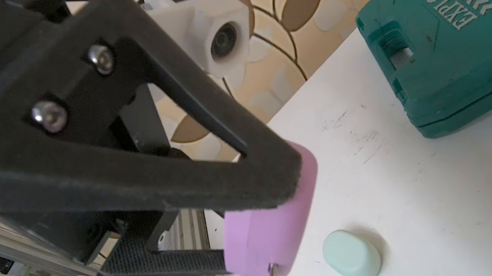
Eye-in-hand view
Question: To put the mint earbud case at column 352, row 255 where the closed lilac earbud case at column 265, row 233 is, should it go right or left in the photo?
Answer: left

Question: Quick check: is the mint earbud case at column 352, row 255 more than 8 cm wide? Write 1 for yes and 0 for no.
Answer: 0

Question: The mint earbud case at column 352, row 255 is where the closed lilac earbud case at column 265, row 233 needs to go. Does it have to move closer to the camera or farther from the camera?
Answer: farther

